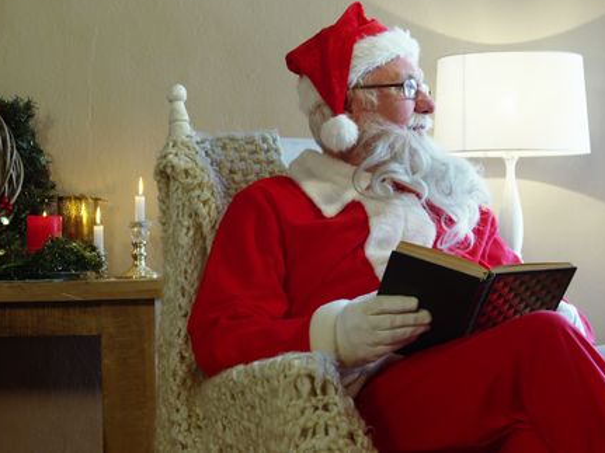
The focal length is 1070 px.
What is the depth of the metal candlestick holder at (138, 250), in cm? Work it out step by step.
Opposite edges: (140, 221), (140, 278)
Real span ≈ 13.7 cm
Apparent span = 278 - 221 = 57 px
Distance = focal length * real span / apparent span = 1070 * 13.7 / 57 = 257.2 cm
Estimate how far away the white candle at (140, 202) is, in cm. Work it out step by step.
Opposite edges: (139, 177), (141, 222)
Real span ≈ 10.6 cm
Apparent span = sqrt((141 - 139)^2 + (222 - 177)^2) = 45 px
Distance = focal length * real span / apparent span = 1070 * 10.6 / 45 = 252.0 cm
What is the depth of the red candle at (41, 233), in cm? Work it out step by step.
Opposite edges: (32, 214), (32, 252)
Real span ≈ 8.9 cm
Apparent span = 252 - 214 = 38 px
Distance = focal length * real span / apparent span = 1070 * 8.9 / 38 = 250.6 cm
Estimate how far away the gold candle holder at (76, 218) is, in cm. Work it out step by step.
Opposite edges: (82, 194), (82, 241)
Real span ≈ 11.6 cm
Apparent span = 241 - 194 = 47 px
Distance = focal length * real span / apparent span = 1070 * 11.6 / 47 = 264.1 cm
